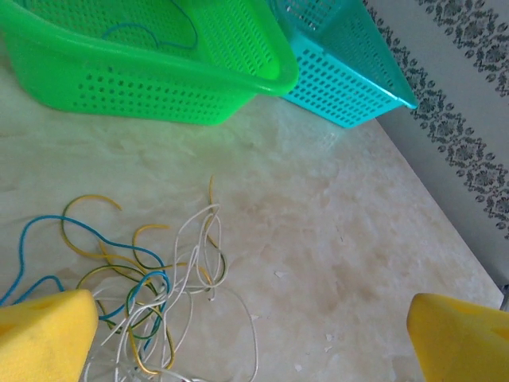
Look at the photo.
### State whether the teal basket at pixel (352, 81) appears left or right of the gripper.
right

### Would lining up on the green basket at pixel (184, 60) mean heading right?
no

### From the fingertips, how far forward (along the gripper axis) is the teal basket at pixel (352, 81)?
about 0.373 meters

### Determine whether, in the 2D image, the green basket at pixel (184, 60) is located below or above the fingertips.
above

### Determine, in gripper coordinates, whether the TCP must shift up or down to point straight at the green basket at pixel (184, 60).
up

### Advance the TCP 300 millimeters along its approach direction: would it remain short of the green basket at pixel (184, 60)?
no

